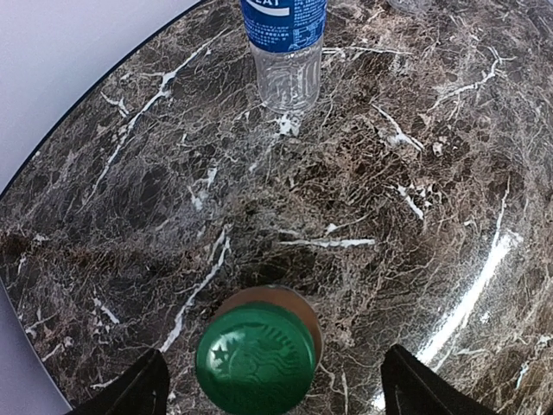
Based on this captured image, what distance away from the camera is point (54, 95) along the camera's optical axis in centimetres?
31.6

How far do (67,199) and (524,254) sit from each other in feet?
1.705

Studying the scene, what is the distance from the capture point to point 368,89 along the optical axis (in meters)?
0.294

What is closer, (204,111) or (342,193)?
(342,193)

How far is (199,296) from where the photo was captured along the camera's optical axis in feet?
0.840

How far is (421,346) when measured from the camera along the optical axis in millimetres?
226

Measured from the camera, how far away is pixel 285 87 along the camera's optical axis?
0.814ft

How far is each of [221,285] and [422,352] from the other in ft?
0.643

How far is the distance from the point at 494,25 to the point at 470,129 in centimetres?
24.5

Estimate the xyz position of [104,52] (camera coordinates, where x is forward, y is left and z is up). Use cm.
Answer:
(33.2, 23.1, 21.9)

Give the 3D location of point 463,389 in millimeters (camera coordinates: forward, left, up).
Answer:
(208, -189, -176)

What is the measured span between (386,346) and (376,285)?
57 mm

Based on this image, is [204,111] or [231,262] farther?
[204,111]

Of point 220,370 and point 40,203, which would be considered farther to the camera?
point 40,203

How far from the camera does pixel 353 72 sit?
0.301 m

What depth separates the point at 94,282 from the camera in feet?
0.879

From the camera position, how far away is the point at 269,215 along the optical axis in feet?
0.883

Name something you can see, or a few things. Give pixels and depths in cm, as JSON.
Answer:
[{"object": "green cap", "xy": [255, 357], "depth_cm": 8.6}]
